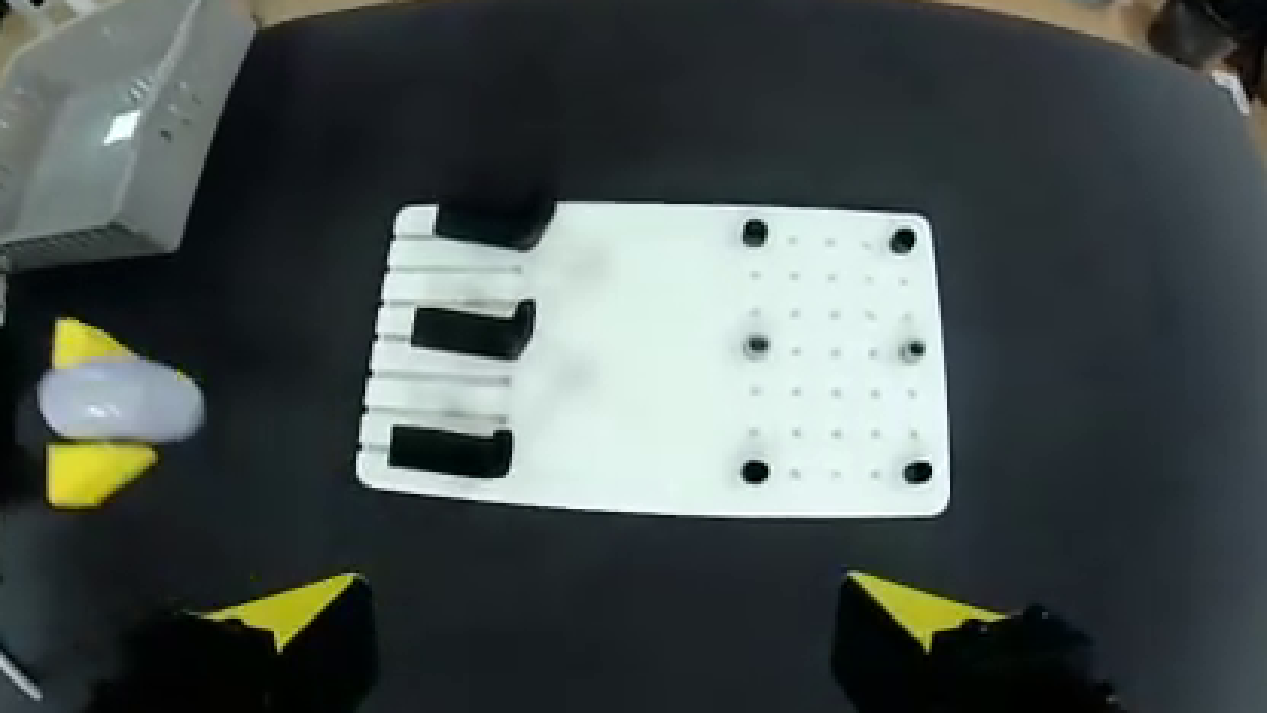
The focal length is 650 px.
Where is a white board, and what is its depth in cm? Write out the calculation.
Pixel: (641, 403)
Endpoints: (652, 511), (661, 204)
Size in the image = sqrt((661 - 652)^2 + (511 - 204)^2) = 307 px
True size ≈ 15.7 cm
Depth = focal length * true size / size in the image = 650 * 15.7 / 307 = 33.2 cm
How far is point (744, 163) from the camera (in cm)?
34.3
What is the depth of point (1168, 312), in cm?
29.6
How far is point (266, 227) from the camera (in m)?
0.366
